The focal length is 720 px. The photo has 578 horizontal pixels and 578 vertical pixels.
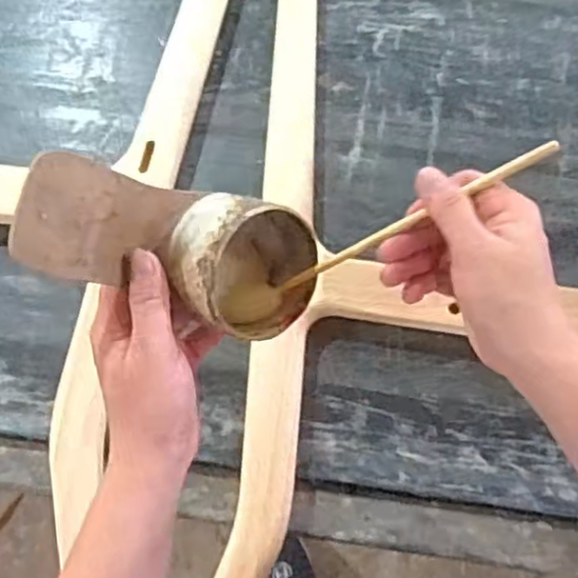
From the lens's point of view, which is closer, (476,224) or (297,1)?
(476,224)

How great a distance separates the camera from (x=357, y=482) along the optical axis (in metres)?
0.62

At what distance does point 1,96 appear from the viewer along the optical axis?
754 mm

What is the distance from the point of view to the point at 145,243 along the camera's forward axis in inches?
15.85

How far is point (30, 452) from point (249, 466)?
203 millimetres

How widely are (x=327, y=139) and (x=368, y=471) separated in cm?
31.8

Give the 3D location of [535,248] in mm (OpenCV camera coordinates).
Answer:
(132, -22, 377)

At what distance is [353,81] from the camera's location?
72.0 centimetres

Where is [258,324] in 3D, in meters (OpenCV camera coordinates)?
(-0.018, 0.022, 0.447)

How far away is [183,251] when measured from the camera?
399 millimetres

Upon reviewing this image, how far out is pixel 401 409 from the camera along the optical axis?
63.1 centimetres

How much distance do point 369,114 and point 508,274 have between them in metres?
0.38

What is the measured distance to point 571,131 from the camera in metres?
0.69

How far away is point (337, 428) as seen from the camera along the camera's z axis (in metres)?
0.63

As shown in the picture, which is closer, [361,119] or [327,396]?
[327,396]

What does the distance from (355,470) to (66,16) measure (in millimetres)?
553

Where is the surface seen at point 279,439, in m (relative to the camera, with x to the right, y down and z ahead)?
(-0.007, 0.127, 0.609)

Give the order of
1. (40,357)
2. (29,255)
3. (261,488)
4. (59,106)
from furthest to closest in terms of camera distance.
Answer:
1. (59,106)
2. (40,357)
3. (261,488)
4. (29,255)

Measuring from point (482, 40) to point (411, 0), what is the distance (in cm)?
8.7

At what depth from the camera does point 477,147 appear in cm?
69.9

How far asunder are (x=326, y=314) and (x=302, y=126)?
0.19m

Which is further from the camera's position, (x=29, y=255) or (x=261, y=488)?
(x=261, y=488)

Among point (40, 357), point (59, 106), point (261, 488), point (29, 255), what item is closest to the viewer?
point (29, 255)
